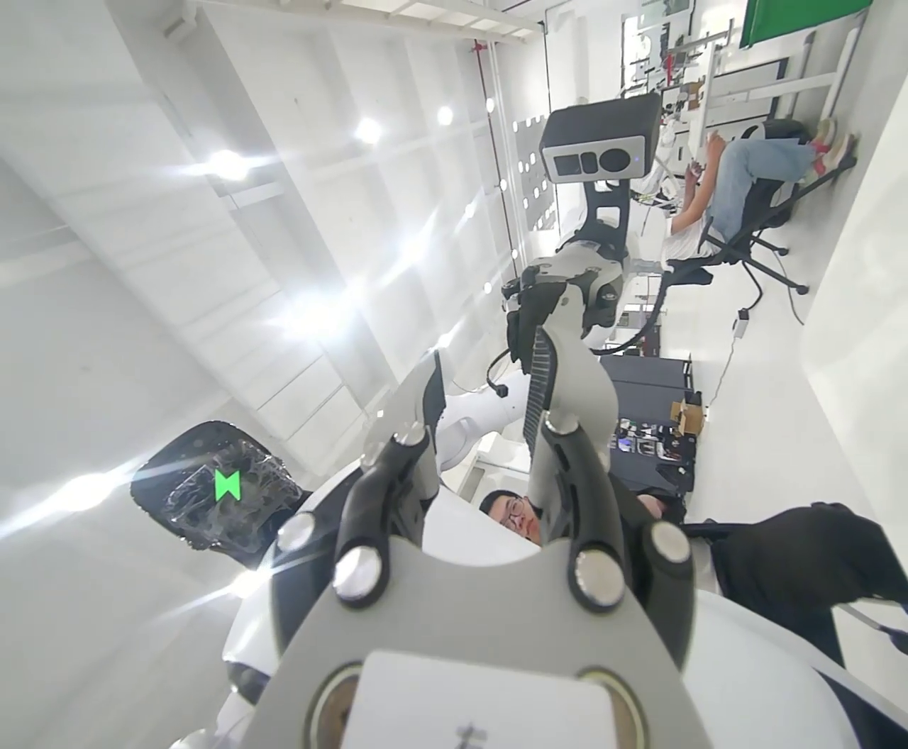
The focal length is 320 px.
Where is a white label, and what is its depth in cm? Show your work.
Pixel: (411, 701)
Endpoints: (355, 700), (609, 700)
Size in pixels = 609 - 355 = 254 px
Actual size ~ 3.6 cm
Depth = focal length * actual size / size in pixels = 320 * 3.6 / 254 = 4.5 cm
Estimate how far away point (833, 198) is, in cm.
174.0
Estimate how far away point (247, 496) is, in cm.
49.0
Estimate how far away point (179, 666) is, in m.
2.770
